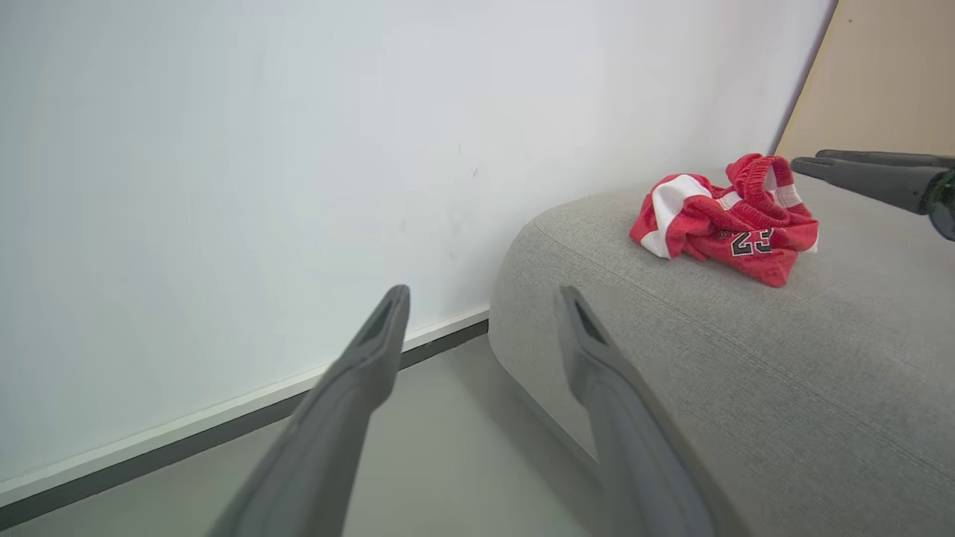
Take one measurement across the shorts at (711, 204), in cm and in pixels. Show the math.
Real size ≈ 16.4 cm
Opposite edges: (651, 189), (817, 232)
Size in pixels = √((817 − 651)² + (232 − 189)²) = 171 px
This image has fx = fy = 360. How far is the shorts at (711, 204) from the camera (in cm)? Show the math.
Depth = focal length × real size ÷ size in pixels = 360 × 16.4 ÷ 171 = 34.5 cm
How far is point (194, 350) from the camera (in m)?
0.425
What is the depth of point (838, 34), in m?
0.960
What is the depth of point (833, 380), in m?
0.270
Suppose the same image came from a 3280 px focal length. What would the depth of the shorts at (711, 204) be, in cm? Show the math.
Depth = focal length × real size ÷ size in pixels = 3280 × 16.4 ÷ 171 = 314.6 cm
